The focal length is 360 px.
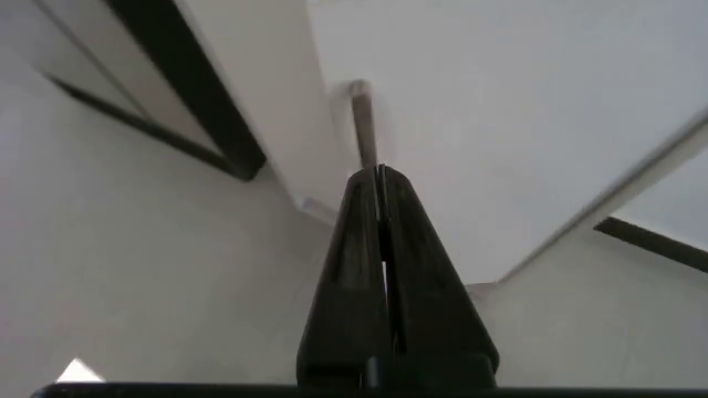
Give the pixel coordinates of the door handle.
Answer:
(362,119)

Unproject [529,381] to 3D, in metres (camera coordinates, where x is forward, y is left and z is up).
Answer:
(0.733, -0.360, -0.377)

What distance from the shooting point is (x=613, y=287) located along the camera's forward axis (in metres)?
0.78

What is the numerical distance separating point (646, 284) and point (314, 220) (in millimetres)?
765

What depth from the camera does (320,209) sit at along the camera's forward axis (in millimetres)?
947

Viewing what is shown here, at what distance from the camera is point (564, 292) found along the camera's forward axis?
0.79m

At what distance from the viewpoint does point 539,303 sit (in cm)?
78.9

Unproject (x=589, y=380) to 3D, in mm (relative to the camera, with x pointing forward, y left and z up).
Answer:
(719, -474, -368)

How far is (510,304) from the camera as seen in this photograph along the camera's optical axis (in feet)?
2.62

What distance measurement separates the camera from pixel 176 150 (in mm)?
1100

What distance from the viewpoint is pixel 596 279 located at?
0.80 m

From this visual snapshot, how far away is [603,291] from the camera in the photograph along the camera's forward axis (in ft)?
2.57
